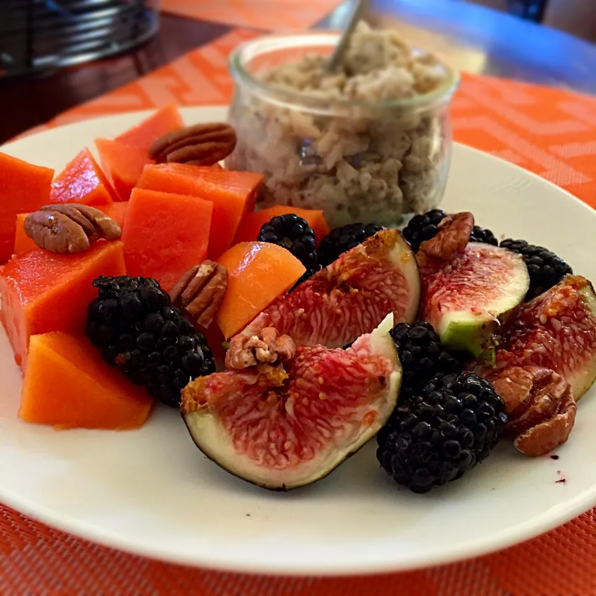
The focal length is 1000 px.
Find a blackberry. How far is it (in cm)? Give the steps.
Position in the image: (147, 336)
Opposite edges: (94, 280), (189, 380)
Span in the image = sqrt((189 - 94)^2 + (380 - 280)^2) = 138 px
True span ≈ 3.4 cm
Depth = focal length * true span / span in the image = 1000 * 3.4 / 138 = 24.6 cm
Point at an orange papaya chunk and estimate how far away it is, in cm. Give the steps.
Position in the image: (78, 388)
Opposite edges: (27, 365), (146, 418)
Span in the image = sqrt((146 - 27)^2 + (418 - 365)^2) = 130 px
True span ≈ 3.1 cm
Depth = focal length * true span / span in the image = 1000 * 3.1 / 130 = 23.8 cm
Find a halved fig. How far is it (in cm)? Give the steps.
Position in the image: (295, 411)
Opposite edges: (196, 444), (399, 375)
Span in the image = sqrt((399 - 196)^2 + (444 - 375)^2) = 214 px
True span ≈ 5.0 cm
Depth = focal length * true span / span in the image = 1000 * 5.0 / 214 = 23.4 cm
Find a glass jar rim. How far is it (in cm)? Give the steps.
Position in the image: (317, 100)
Opposite edges: (230, 59), (449, 96)
Span in the image = sqrt((449 - 230)^2 + (96 - 59)^2) = 222 px
True span ≈ 7.2 cm
Depth = focal length * true span / span in the image = 1000 * 7.2 / 222 = 32.4 cm
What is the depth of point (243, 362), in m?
0.231
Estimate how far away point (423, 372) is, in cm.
24.1
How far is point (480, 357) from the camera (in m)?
0.250
